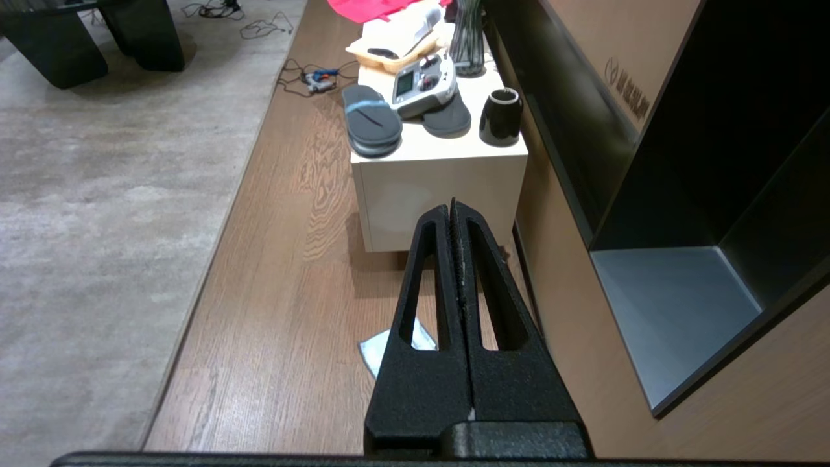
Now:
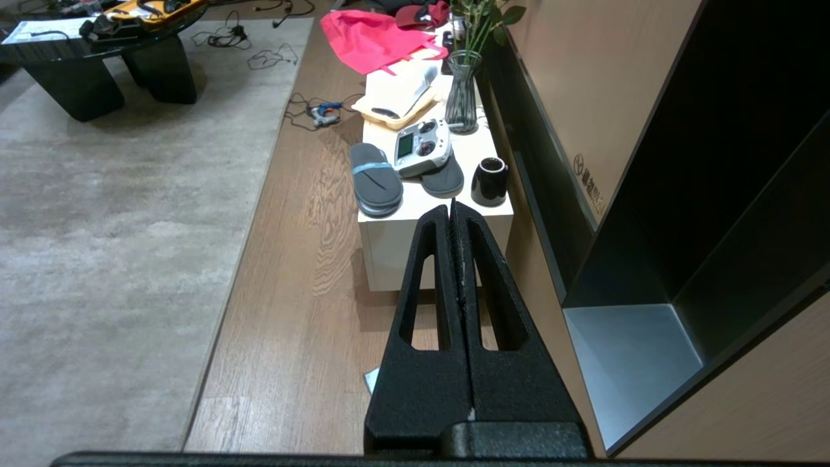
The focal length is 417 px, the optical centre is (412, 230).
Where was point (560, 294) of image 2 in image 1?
[586, 236]
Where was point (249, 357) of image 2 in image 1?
[231, 325]
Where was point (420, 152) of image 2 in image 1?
[422, 87]
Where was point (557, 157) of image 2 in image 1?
[580, 80]
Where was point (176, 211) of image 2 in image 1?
[157, 175]
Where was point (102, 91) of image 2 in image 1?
[84, 58]
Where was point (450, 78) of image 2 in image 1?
[454, 25]
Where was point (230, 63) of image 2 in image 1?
[221, 33]
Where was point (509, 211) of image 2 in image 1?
[523, 151]
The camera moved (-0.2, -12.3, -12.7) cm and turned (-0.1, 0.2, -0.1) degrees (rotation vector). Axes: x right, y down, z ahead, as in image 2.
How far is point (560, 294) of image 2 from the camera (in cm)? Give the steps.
Match in image 1: (586, 236)
Lens distortion: small
With the camera's turn undone = (586, 236) rotated by (0.1, -0.2, 0.1) degrees = (584, 236)
Shift in y = 236 - 294 = -58 px
Pixels from centre = 236 - 230 = 6 px
Depth = (focal length * move down - pixels from centre * move ahead) / shift = (417 * (-12.3) - 6 * (-12.7)) / (-58) = (-5129.1 - (-76.2)) / (-58) = -5052.9 / (-58) = 87.1 cm
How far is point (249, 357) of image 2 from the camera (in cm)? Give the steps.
Match in image 1: (231, 325)
Lens distortion: small
With the camera's turn undone = (231, 325) rotated by (0.1, -0.2, 0.1) degrees = (229, 324)
Shift in y = 324 - 357 = -33 px
Pixels from centre = 324 - 230 = 94 px
Depth = (focal length * move down - pixels from centre * move ahead) / shift = (417 * (-12.3) - 94 * (-12.7)) / (-33) = (-5129.1 - (-1193.8)) / (-33) = -3935.3 / (-33) = 119.3 cm
